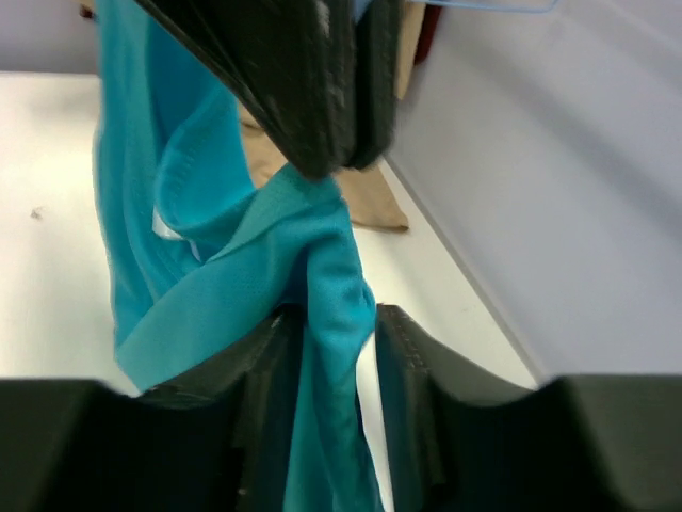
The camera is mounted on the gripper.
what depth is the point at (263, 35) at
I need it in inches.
3.5 inches
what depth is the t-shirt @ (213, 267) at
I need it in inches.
5.7 inches
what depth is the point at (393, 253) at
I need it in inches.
26.1 inches
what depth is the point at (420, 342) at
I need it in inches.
4.0 inches
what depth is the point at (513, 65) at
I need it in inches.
23.5 inches
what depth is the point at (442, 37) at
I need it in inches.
27.3 inches
